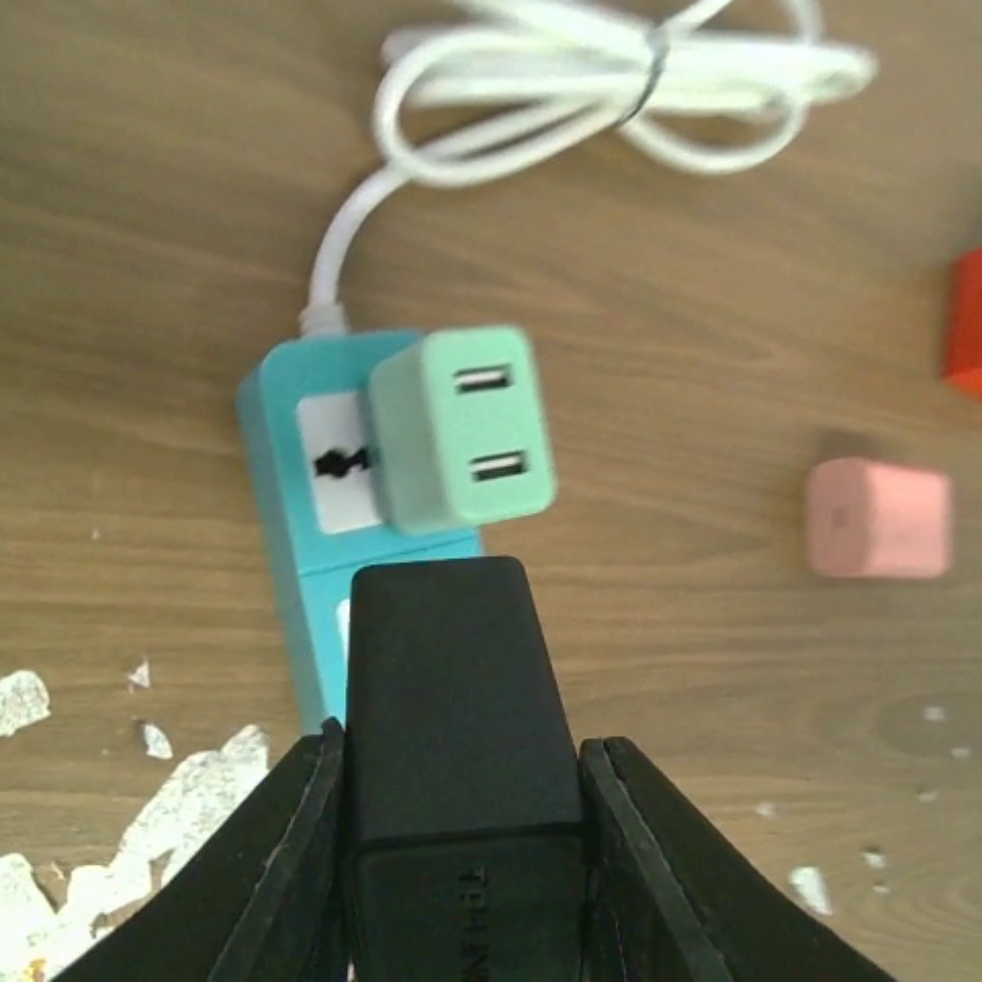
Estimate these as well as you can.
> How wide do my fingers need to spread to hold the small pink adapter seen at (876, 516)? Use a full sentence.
Width-wise, the small pink adapter seen at (876, 516) comes in at 2.0 in.
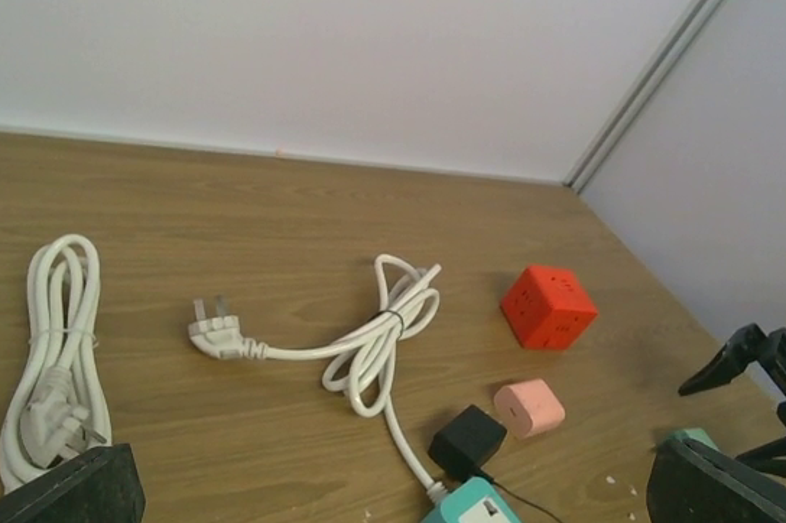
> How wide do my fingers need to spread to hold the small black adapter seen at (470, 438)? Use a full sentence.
Width-wise, the small black adapter seen at (470, 438) comes in at 1.5 in.
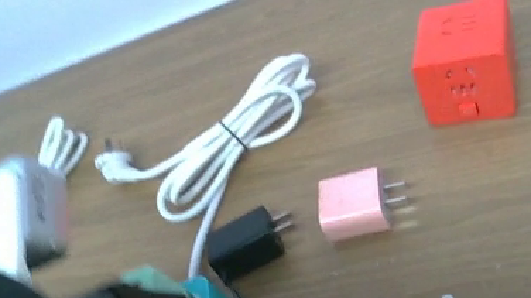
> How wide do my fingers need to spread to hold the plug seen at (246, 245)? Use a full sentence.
Width-wise, the plug seen at (246, 245) comes in at 1.5 in.
